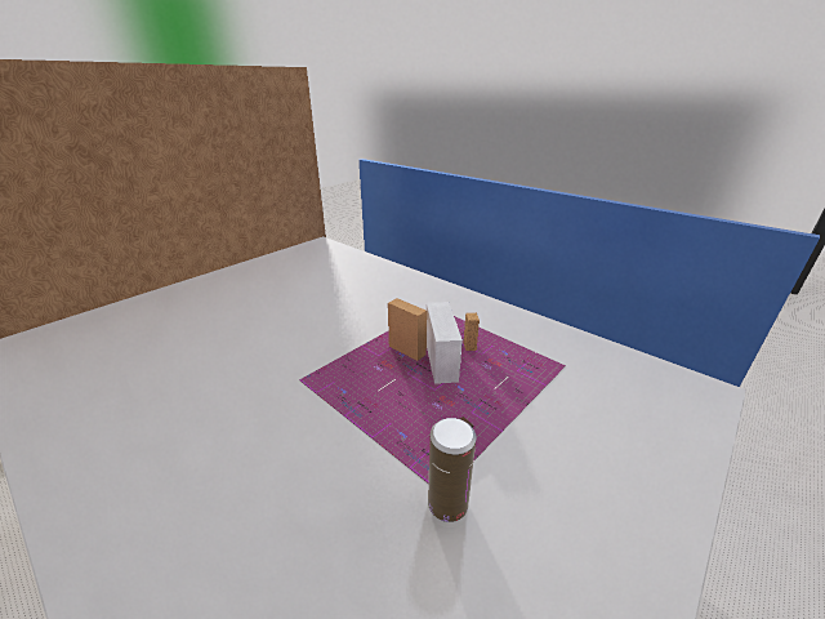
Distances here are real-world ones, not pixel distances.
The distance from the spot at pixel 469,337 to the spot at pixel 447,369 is 4 inches.
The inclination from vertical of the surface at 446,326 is 90°.
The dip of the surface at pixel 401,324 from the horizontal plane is 90°.
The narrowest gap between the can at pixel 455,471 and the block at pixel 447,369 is 8 inches.
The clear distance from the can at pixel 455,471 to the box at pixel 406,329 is 11 inches.
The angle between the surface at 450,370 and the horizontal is 90°.
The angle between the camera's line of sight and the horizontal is 30°.
